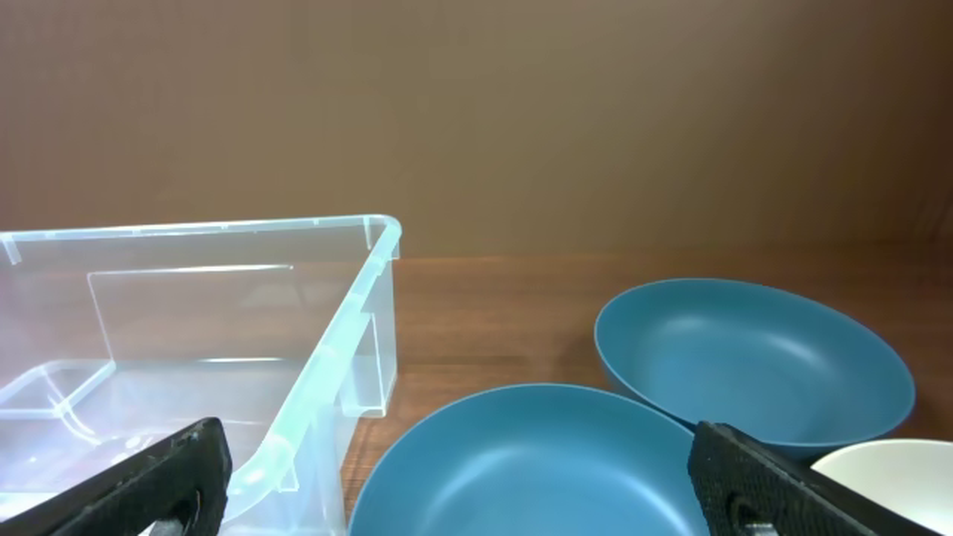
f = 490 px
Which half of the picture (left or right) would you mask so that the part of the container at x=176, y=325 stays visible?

right

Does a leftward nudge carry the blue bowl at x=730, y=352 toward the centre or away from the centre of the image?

toward the centre

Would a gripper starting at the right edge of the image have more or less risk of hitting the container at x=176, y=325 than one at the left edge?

less

